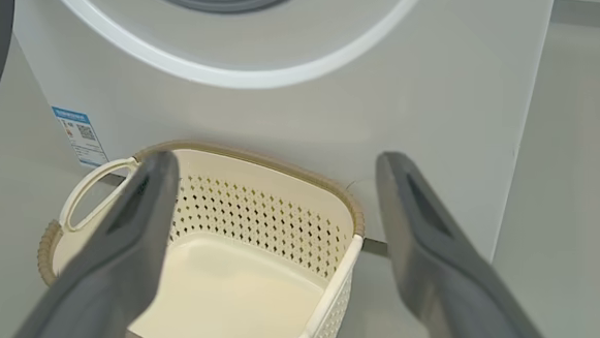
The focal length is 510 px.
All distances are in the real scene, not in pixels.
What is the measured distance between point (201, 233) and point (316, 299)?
162mm

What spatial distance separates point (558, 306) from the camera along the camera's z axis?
55.7 centimetres

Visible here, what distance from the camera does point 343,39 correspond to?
1.446ft

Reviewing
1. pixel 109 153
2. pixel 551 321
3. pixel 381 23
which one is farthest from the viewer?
pixel 109 153

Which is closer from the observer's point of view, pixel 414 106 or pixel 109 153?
pixel 414 106

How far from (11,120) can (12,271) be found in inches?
13.53

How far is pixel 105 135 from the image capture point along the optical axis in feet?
2.106

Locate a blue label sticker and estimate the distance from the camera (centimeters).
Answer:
(72,129), 65.9 centimeters

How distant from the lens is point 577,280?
22.76 inches

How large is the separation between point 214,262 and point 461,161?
12.06 inches

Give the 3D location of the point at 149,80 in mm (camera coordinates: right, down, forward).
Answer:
(-165, -96, 539)

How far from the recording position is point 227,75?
509 millimetres

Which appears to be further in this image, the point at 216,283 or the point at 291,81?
the point at 216,283

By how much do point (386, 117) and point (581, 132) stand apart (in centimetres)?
42.4

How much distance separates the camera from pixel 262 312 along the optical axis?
21.96 inches

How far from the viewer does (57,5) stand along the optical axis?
1.678ft

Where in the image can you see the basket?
(257, 214)

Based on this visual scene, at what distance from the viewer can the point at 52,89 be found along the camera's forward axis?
61.6 centimetres

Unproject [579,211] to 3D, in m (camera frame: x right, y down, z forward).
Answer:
(0.335, 0.050, 0.648)
